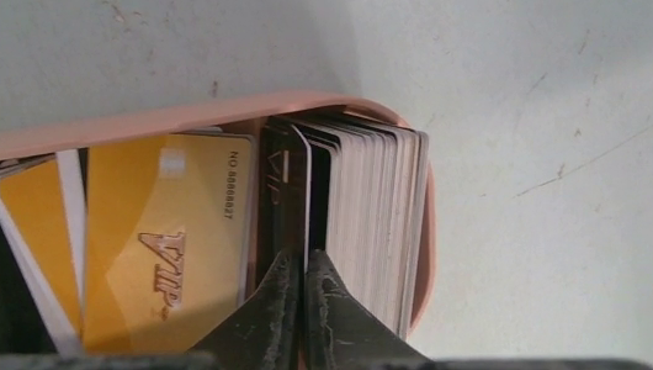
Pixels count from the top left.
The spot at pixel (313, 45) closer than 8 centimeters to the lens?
No.
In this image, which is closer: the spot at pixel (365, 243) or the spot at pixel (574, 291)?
The spot at pixel (365, 243).
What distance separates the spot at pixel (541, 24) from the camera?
23.8 centimeters.
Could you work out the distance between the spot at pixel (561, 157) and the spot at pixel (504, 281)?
6.8 centimeters.
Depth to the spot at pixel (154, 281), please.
18.2 centimeters.
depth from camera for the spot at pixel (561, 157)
26.3 centimeters.
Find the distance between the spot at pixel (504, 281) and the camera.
26.9 centimeters.
